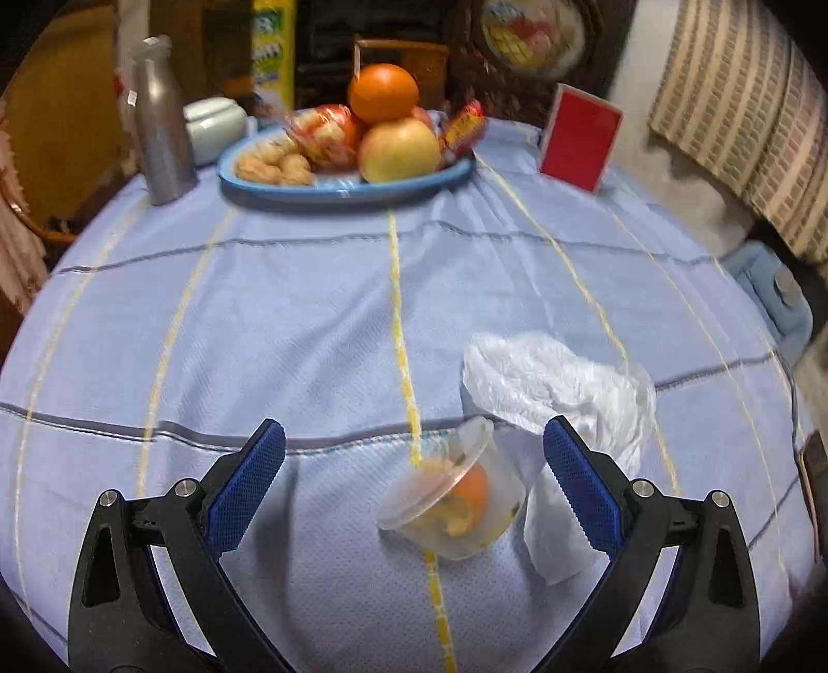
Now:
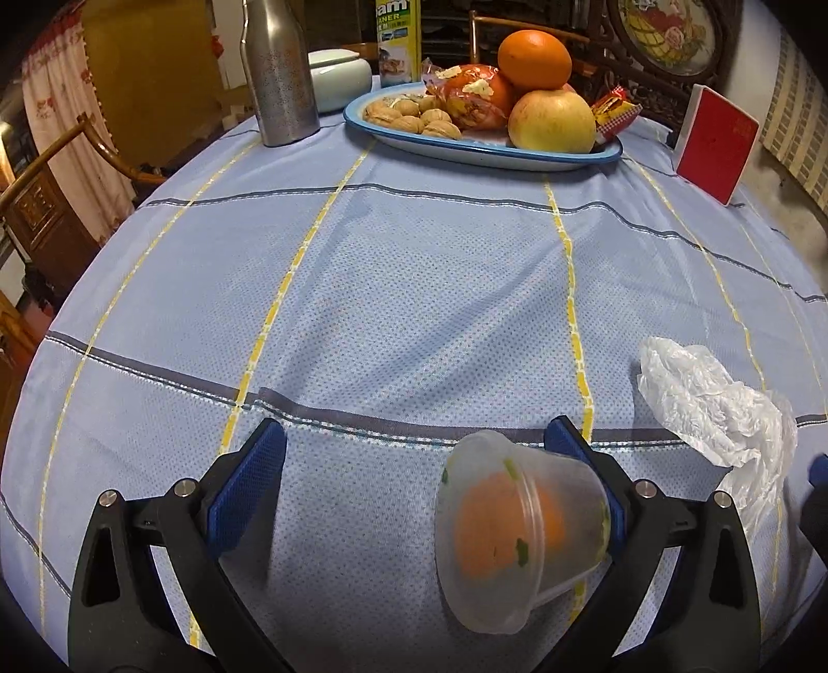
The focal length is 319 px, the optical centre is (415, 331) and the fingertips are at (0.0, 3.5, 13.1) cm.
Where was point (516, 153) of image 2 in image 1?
[357, 190]
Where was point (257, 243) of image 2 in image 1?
[148, 304]
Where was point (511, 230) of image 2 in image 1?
[350, 263]
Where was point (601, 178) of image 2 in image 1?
[445, 196]
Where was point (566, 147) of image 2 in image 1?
[409, 174]
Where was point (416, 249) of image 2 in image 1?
[271, 294]
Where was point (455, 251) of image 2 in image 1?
[301, 292]
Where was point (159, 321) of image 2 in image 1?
[81, 381]
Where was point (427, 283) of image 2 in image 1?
[277, 323]
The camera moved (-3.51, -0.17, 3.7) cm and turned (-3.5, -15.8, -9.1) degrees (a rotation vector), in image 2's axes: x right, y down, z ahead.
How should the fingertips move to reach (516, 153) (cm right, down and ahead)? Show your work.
Same point in image 1: (357, 190)
Lens distortion: too large to triangulate
Depth by eye ≈ 20.1 cm
Right of the camera ≈ 7.5 cm
Down from the camera ≈ -13.2 cm
From the fingertips = (right, down, depth) − fingertips = (7.5, -13.2, 20.1) − (0.0, 3.5, 13.1) = (7.5, -16.7, 7.0) cm
Would closing now pinch that exact spot? no
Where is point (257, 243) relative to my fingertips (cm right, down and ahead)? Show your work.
Same point in image 1: (148, 304)
Lens distortion: too large to triangulate
Depth by eye ≈ 18.2 cm
Right of the camera ≈ -10.1 cm
Down from the camera ≈ -5.7 cm
From the fingertips = (right, down, depth) − fingertips = (-10.1, -5.7, 18.2) − (0.0, 3.5, 13.1) = (-10.1, -9.2, 5.1) cm
Would closing now pinch that exact spot? no
